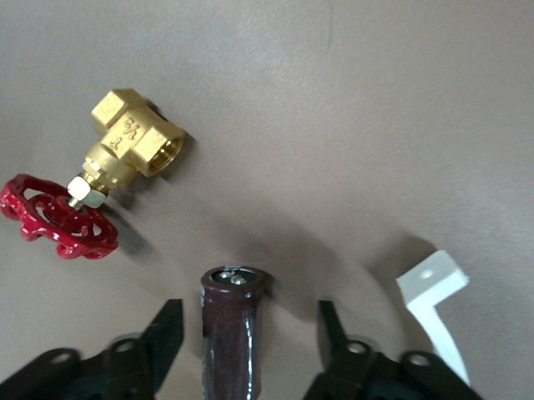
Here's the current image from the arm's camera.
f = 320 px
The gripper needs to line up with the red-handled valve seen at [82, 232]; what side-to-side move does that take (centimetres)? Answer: Left: 7.4 centimetres.
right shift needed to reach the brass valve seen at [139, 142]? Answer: No.
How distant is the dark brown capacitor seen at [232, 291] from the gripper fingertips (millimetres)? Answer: 34 millimetres.
